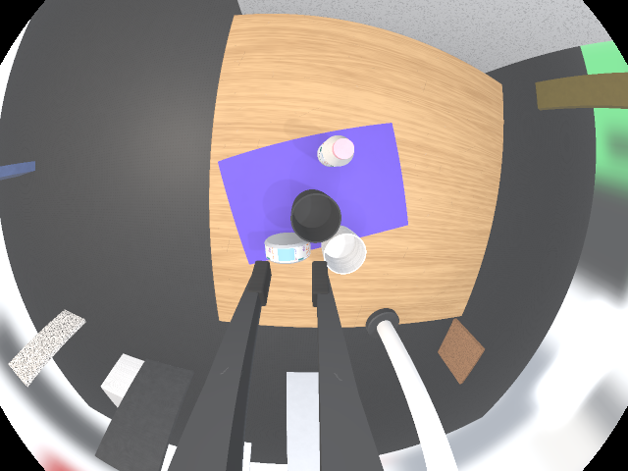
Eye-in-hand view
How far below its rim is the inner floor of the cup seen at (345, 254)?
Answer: ~0.066 m.
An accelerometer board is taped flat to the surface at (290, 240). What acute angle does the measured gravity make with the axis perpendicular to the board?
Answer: ~89°.
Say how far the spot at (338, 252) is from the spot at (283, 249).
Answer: ~0.140 m.
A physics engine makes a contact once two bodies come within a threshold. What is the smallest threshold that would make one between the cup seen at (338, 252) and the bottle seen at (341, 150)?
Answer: ~0.116 m.
